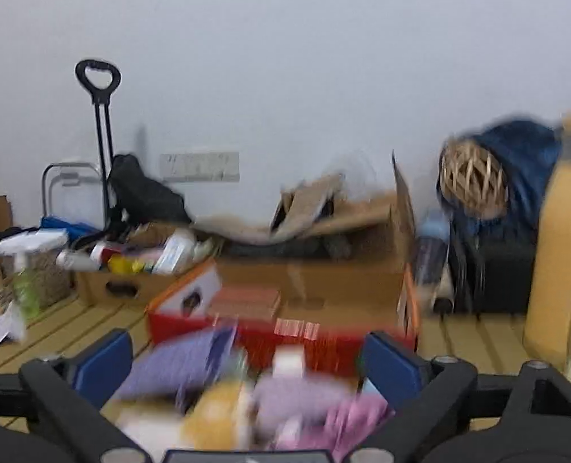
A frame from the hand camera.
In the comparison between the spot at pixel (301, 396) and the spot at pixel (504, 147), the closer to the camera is the spot at pixel (301, 396).
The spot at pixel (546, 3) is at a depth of 950 millimetres.
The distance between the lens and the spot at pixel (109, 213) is 1068 millimetres.
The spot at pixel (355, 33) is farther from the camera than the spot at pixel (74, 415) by 1027 millimetres.
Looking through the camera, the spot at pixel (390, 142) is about 1141 millimetres away.
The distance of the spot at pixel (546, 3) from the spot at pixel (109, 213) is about 1418 millimetres.
